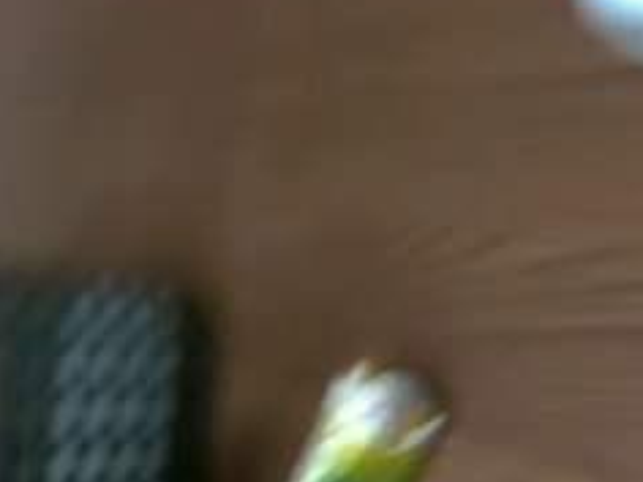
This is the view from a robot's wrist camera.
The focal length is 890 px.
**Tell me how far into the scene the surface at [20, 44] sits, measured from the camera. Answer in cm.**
100.3 cm

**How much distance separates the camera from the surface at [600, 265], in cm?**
43.0 cm

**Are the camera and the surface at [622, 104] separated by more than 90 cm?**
no

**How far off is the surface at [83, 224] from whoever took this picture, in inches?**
39.0 in

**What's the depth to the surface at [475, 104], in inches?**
20.6 in

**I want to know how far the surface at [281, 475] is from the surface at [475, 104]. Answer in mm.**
296 mm

